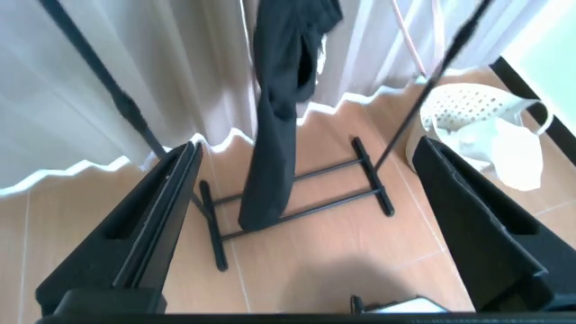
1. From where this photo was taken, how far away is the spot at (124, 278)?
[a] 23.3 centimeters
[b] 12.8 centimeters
[b] 12.8 centimeters
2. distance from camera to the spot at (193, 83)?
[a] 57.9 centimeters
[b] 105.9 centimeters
[b] 105.9 centimeters
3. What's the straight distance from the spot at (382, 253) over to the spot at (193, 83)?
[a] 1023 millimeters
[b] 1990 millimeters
[a] 1023 millimeters
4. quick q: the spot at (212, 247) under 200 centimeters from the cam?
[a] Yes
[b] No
[a] Yes
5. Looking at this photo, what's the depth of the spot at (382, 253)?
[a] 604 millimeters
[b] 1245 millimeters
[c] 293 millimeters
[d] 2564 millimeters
[b] 1245 millimeters
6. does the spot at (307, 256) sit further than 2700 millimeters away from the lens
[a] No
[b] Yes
[a] No
